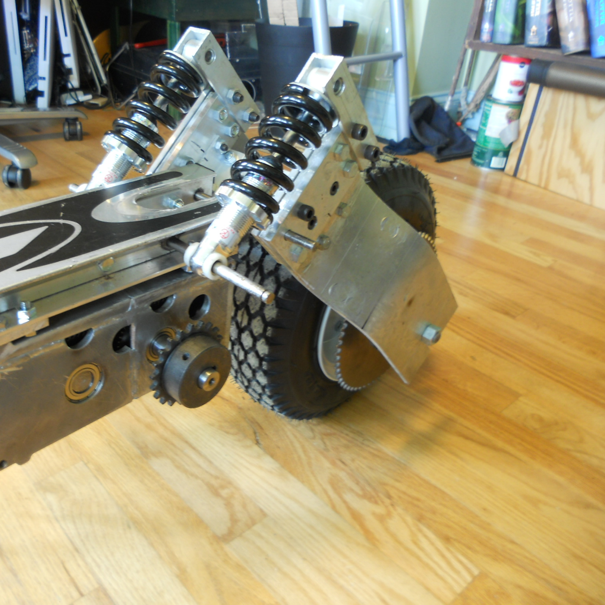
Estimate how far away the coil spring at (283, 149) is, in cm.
46.2
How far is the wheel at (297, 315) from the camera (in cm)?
72.2
